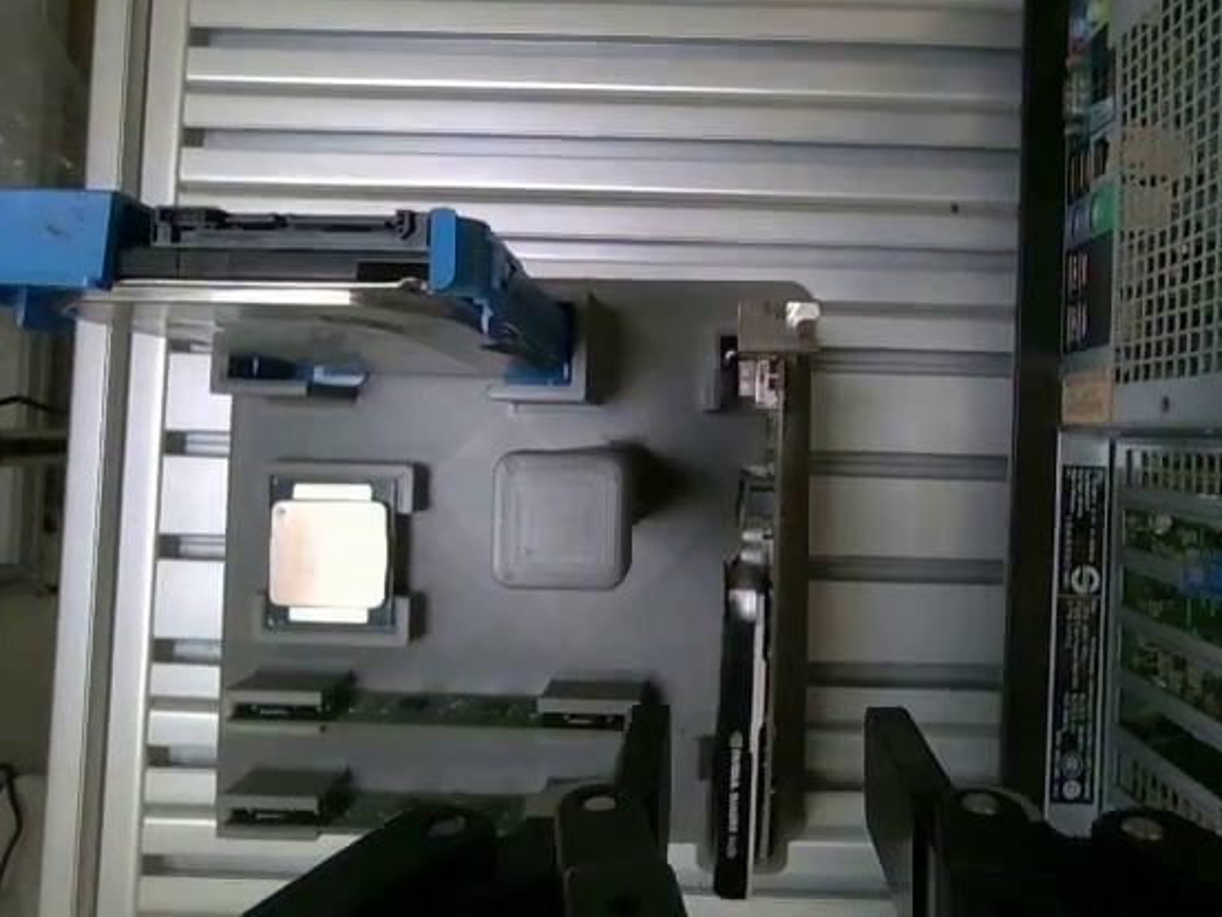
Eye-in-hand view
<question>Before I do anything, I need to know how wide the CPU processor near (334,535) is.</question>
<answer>4.5 cm</answer>
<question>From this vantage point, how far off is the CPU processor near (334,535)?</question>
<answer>30.9 cm</answer>
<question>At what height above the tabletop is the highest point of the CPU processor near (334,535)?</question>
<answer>2.3 cm</answer>
